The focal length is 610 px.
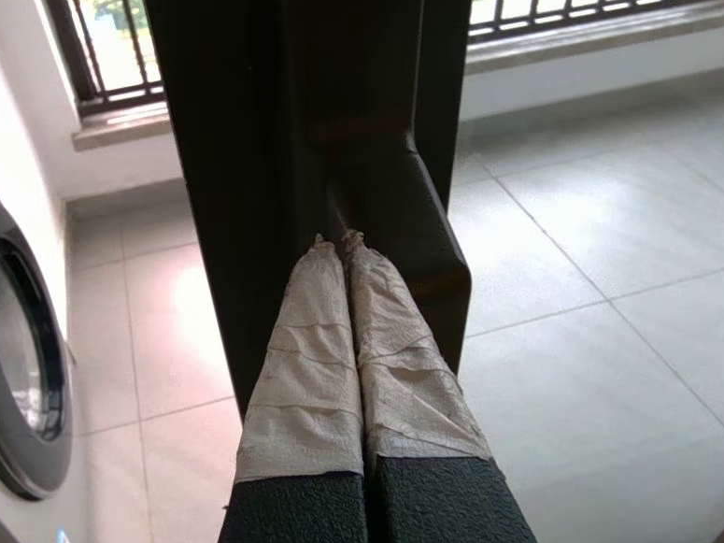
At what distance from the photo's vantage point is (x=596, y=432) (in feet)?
4.321

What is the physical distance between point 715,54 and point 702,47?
6.4 cm

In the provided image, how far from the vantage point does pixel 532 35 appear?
2.030 meters

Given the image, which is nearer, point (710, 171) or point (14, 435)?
point (14, 435)

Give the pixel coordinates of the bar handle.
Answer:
[410,225]

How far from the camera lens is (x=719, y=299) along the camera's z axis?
1571 millimetres

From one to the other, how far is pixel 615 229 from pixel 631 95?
635 mm

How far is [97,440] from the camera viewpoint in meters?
1.320

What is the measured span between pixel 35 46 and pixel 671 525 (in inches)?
74.15

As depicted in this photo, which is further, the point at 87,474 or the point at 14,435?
the point at 87,474

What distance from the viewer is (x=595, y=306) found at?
155.5cm

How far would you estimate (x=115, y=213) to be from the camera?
1839 mm

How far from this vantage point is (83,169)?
181.9 centimetres

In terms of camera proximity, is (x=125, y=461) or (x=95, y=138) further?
(x=95, y=138)

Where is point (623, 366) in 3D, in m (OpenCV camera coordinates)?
(0.584, 0.218, 1.431)

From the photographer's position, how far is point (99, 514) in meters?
1.204

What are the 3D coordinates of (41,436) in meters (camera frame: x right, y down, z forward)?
(-0.537, 0.277, 0.943)

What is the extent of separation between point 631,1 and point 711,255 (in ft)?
2.937
